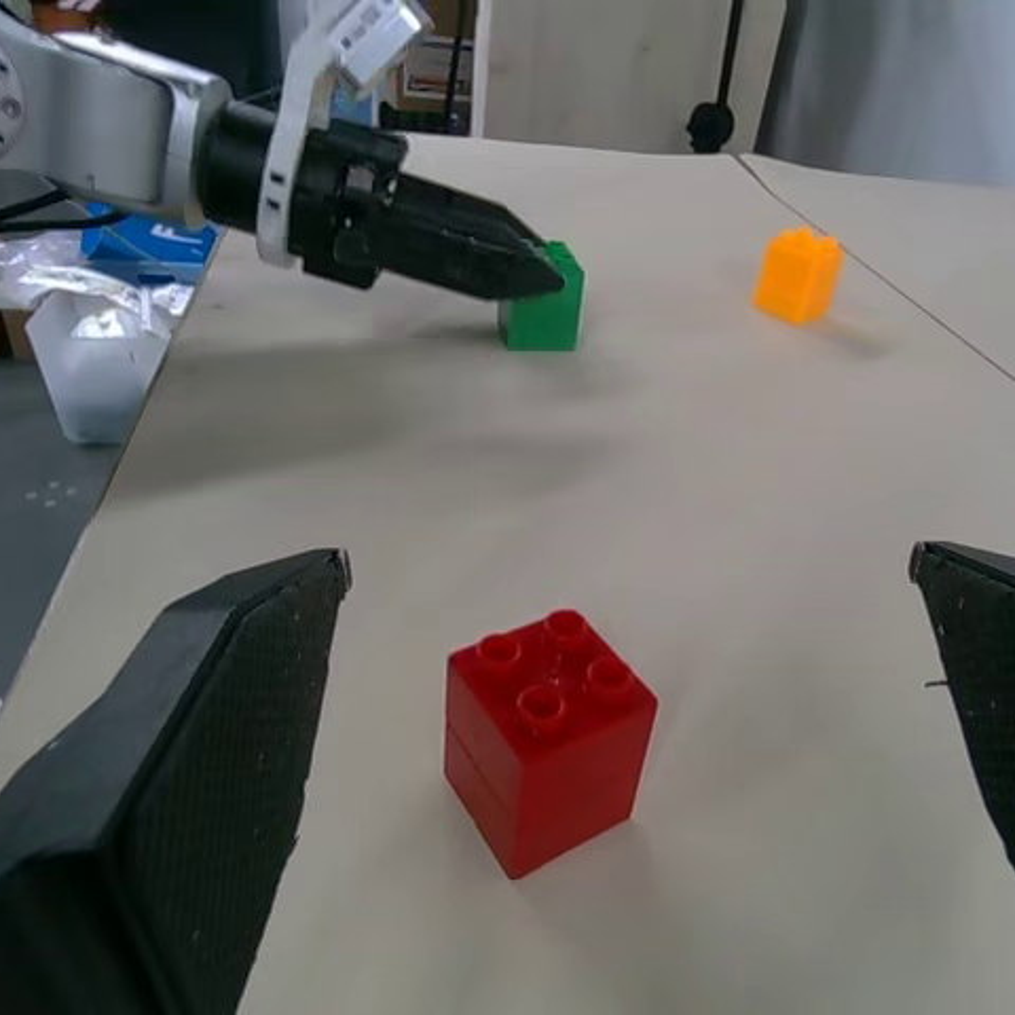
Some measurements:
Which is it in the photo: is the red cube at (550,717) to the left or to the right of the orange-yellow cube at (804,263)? left
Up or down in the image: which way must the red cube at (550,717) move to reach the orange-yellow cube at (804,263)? up
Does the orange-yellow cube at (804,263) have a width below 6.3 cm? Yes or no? yes
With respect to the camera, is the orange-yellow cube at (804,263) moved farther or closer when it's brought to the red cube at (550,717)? closer
